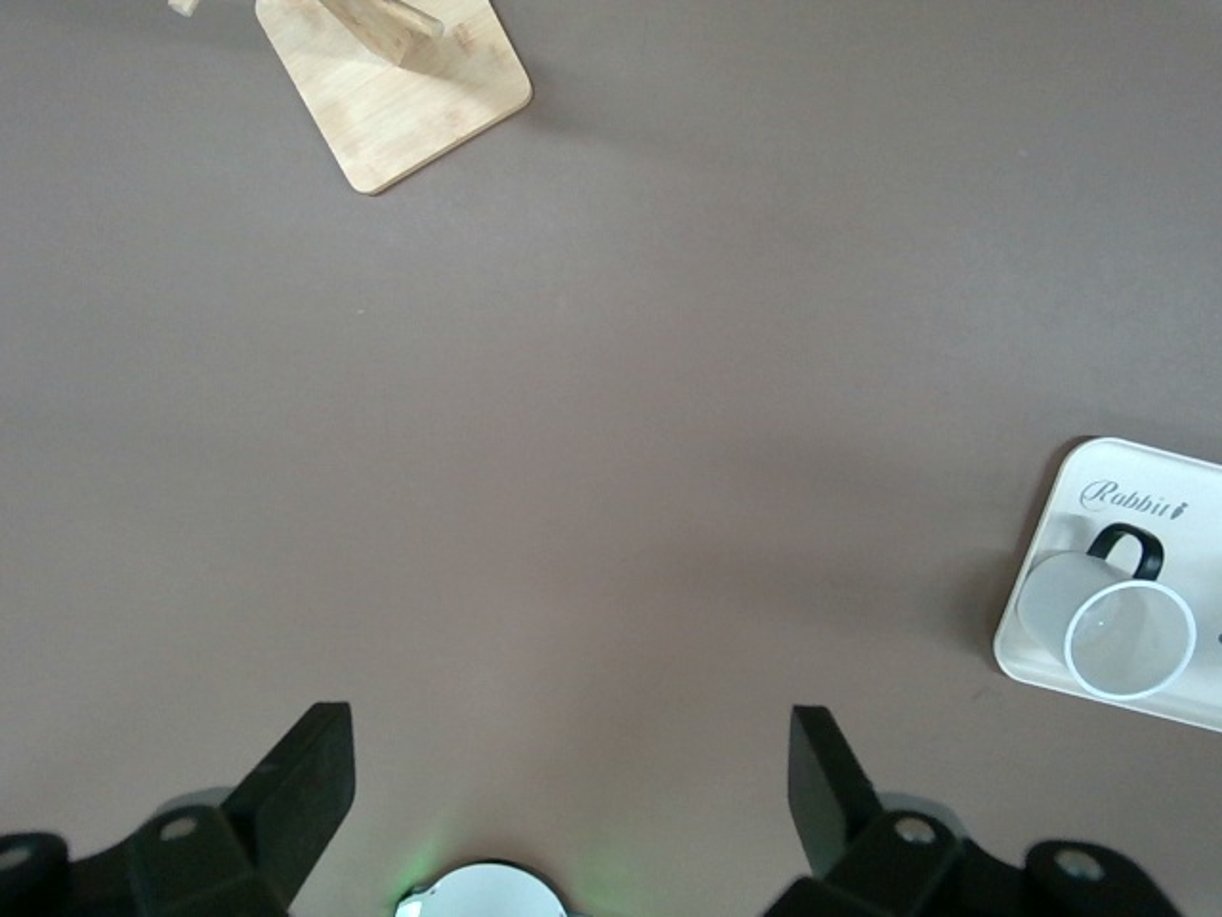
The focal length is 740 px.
Suppose two copies of the cup slid sideways at the same speed in opposite directions. Which way, right or left, is the one that exits the photo last going?
Left

If air were blown at the cup from the outside inward toward the photo's middle, which way would the cup be pushed, left or right?
Left

Sweeping sideways from the photo's centre, which direction gets you to the black loop handle before you hit the edge, right or left?
Right

For the shortest reach from an image edge to the black loop handle, should the arm enter from the right or left edge?
Right

